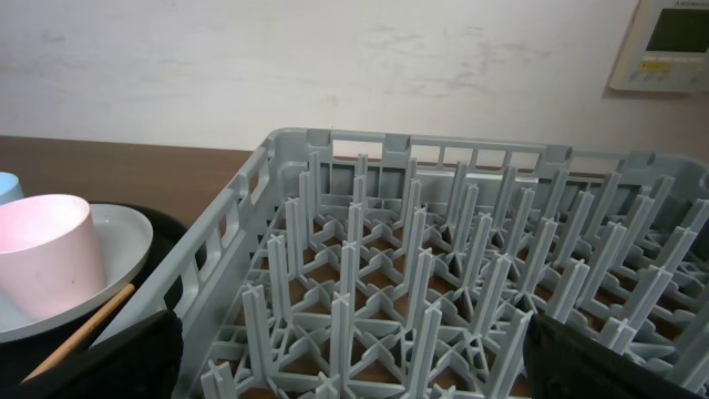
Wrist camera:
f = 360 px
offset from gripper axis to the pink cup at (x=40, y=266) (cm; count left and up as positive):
[23.4, -8.6]
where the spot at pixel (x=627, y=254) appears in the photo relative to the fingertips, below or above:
above
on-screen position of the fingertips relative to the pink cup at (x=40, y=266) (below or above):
below
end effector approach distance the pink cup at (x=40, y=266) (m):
0.148
